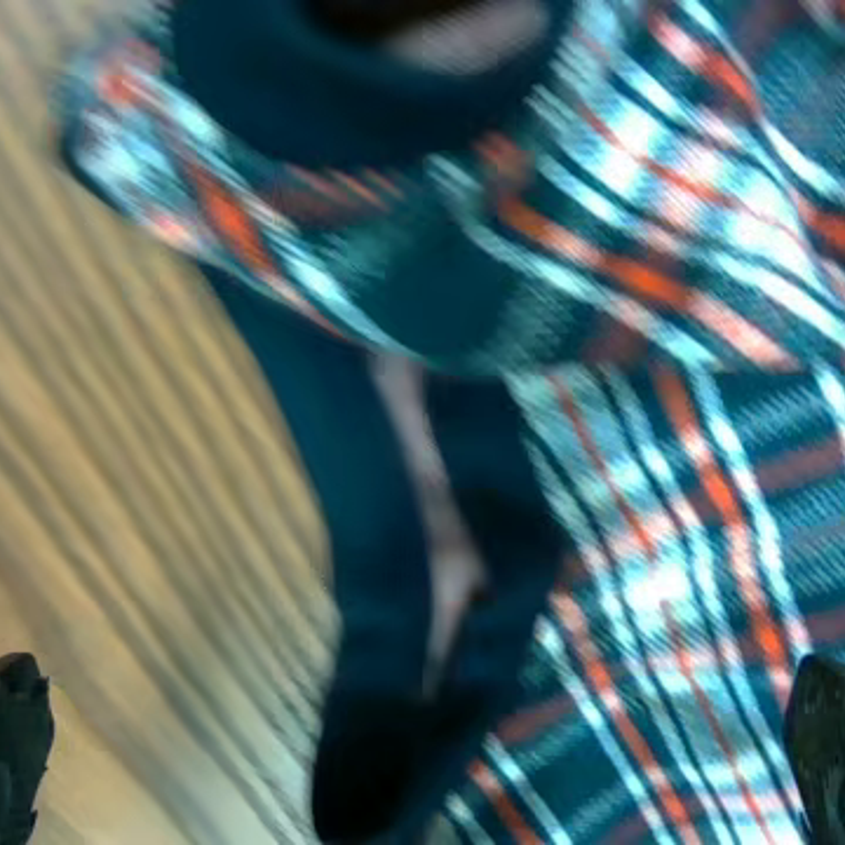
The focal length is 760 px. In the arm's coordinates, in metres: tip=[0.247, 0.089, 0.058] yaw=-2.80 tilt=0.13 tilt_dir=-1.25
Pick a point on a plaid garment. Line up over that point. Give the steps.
Plaid garment: pixel (794, 254)
Spot straight below the gripper: (418, 477)
Error right in the image ≈ 0.072 m
Error up in the image ≈ 0.049 m
Image right, in the arm's axes = (cos(yaw), sin(yaw)) = (cos(-2.80), sin(-2.80)) = (-0.942, -0.335)
Image up, in the arm's axes = (-sin(yaw), cos(yaw)) = (0.335, -0.942)
Move = error right × image right + error up × image up = 0.072 × (-0.942, -0.335) + 0.049 × (0.335, -0.942) = (-0.051, -0.070) m
Target = tip + move = (0.247, 0.089) + (-0.051, -0.070) = (0.196, 0.019) m
Distance to move = √((-0.051)² + (-0.070)²) = 0.087 m
Lined up to begin with (within 0.02 m)? 0.087 ≥ 0.02, so no
